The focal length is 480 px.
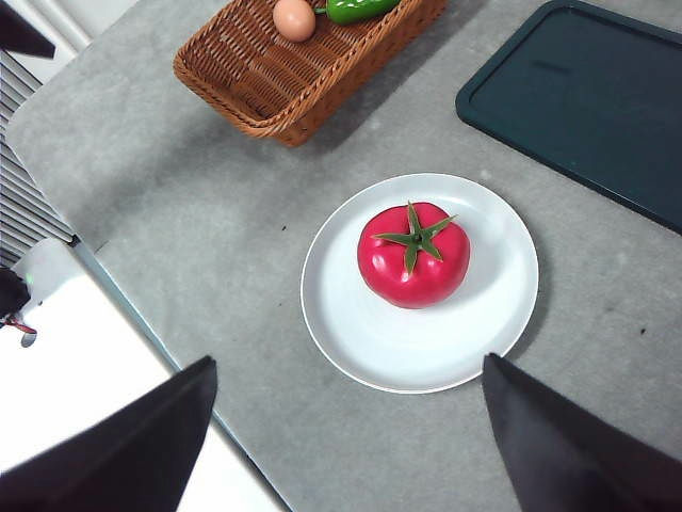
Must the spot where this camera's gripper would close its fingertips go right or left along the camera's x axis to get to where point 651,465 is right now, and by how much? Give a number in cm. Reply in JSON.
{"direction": "right", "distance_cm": 4.5}

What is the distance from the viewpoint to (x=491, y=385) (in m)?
0.115

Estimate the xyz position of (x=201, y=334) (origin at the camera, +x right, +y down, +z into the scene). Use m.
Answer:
(-0.132, 0.072, 0.431)

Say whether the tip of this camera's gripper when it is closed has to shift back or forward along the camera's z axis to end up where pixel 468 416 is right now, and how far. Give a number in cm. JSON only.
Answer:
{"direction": "forward", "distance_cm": 21.3}

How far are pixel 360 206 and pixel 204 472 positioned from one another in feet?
0.822

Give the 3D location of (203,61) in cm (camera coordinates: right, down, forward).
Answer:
(-15.9, -21.0, 52.4)

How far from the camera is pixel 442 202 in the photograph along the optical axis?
1.348 feet

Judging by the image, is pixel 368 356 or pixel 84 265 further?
pixel 84 265

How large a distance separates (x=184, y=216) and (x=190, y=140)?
10.2cm

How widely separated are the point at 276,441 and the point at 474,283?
0.195 metres

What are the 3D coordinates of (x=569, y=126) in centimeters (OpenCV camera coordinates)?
(18.4, -10.7, 40.5)

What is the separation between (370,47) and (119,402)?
390 mm

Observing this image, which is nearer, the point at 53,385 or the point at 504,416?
the point at 504,416

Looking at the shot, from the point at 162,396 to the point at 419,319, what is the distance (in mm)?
292

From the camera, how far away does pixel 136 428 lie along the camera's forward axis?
8.6cm

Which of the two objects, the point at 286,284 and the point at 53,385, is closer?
the point at 286,284

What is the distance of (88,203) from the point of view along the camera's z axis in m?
0.553

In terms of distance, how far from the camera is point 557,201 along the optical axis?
1.260 ft

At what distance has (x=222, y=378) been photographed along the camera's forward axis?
406 millimetres

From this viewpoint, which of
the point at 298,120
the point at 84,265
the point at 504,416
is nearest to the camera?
the point at 504,416

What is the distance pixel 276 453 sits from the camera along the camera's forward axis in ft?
1.198

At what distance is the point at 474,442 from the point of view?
1.075 feet

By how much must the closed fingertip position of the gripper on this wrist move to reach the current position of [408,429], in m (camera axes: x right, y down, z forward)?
(0.041, 0.095, 0.221)

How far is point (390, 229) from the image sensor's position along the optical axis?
345mm

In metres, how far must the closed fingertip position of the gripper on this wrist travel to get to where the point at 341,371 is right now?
0.262

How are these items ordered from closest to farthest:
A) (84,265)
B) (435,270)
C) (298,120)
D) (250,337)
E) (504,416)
1. (504,416)
2. (435,270)
3. (250,337)
4. (298,120)
5. (84,265)

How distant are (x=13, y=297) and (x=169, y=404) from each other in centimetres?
51.8
